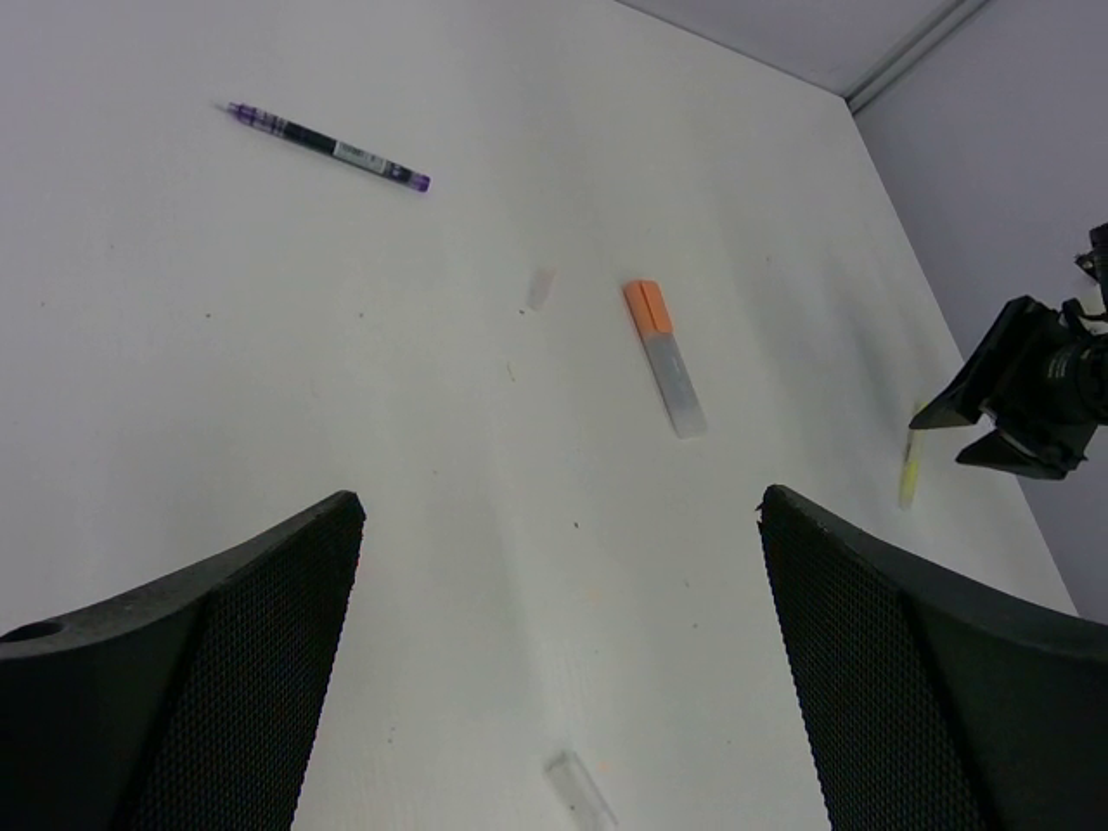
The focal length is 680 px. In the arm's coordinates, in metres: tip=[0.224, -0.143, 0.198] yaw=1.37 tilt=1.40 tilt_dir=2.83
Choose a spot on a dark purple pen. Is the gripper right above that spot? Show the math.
Dark purple pen: pixel (251, 116)
Where the gripper would land: (331, 640)
Error right in the picture ≈ -0.088 m
Error up in the picture ≈ 0.269 m
Picture right, in the arm's axes = (cos(yaw), sin(yaw)) = (cos(1.37), sin(1.37)) = (0.199, 0.980)
Picture up, in the arm's axes = (-sin(yaw), cos(yaw)) = (-0.980, 0.199)
Move = error right × picture right + error up × picture up = -0.088 × (0.199, 0.980) + 0.269 × (-0.980, 0.199) = (-0.281, -0.033) m
Goal = tip + move = (0.224, -0.143) + (-0.281, -0.033) = (-0.057, -0.176) m
Distance to move = √((-0.281)² + (-0.033)²) = 0.283 m
Lined up (within 0.02 m)? 0.283 ≥ 0.02, so no
